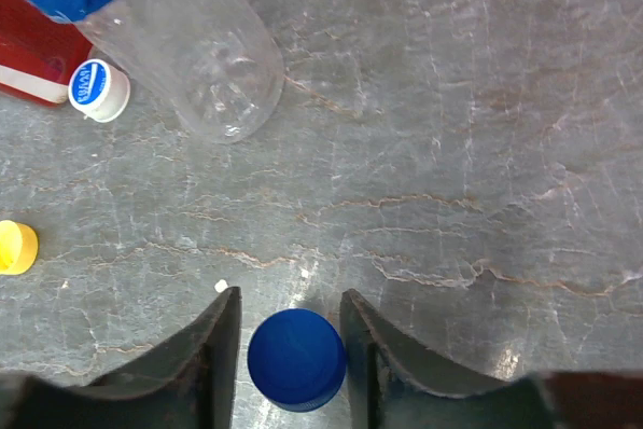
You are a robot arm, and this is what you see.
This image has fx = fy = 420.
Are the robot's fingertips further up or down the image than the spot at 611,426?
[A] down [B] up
B
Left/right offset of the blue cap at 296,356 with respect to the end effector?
0.2 centimeters right.
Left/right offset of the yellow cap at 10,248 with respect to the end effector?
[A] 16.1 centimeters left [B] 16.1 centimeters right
A
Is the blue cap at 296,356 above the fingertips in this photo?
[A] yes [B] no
B
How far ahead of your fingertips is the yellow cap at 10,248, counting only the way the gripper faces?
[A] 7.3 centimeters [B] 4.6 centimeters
A
